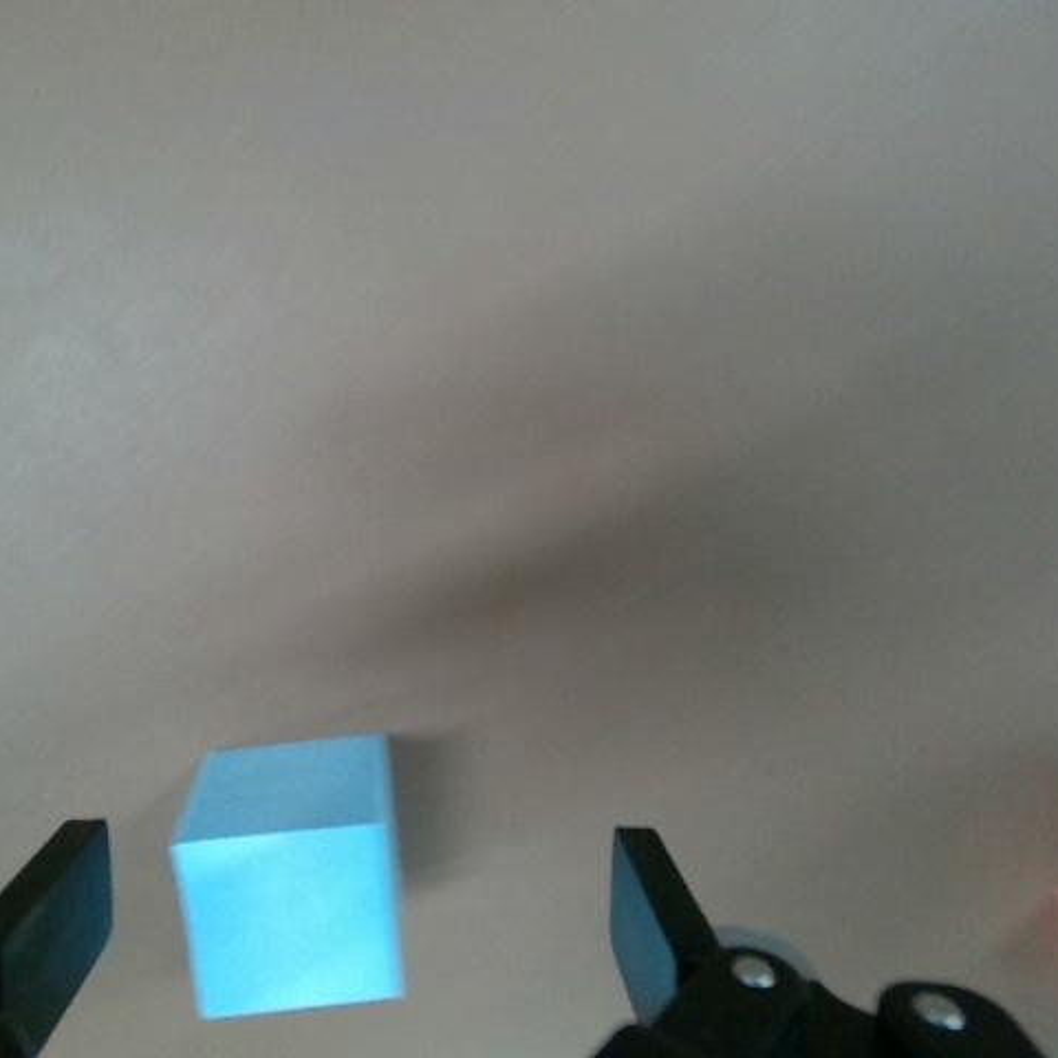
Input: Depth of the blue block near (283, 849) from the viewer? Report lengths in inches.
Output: approximately 9.4 in
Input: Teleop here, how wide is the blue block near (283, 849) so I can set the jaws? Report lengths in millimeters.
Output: approximately 61 mm
